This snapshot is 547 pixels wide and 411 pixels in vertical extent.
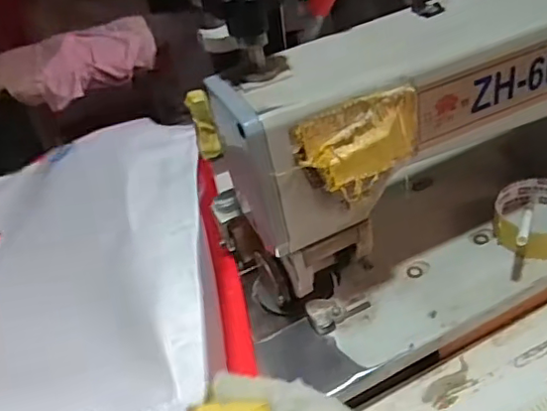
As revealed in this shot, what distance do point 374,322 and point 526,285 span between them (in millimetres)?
135

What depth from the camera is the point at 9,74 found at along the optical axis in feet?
5.253

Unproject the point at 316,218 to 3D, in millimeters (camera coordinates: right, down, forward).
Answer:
(32, 10, 409)

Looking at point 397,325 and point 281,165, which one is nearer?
point 281,165

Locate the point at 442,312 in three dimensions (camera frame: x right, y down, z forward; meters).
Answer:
(0.141, 0.089, 0.453)

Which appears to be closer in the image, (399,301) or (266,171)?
(266,171)

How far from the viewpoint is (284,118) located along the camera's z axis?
354 mm

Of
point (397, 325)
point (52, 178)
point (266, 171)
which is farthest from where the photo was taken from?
point (52, 178)

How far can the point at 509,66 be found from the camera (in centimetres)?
40.2

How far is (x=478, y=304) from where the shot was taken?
451mm

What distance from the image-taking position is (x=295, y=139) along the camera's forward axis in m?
0.362

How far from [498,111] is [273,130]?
0.187 m

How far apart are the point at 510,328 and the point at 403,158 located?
19.9 centimetres

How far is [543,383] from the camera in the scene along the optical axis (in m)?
0.442

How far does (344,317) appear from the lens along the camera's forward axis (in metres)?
0.467

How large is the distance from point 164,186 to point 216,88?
86mm

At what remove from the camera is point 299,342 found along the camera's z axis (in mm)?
464

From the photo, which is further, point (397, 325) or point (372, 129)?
point (397, 325)

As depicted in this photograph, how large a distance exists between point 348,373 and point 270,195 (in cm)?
15.8

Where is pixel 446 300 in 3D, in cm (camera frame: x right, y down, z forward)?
(14.7, 8.0, 46.3)

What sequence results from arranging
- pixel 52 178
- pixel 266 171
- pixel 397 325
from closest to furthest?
pixel 266 171 < pixel 397 325 < pixel 52 178

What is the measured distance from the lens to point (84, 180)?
0.515m
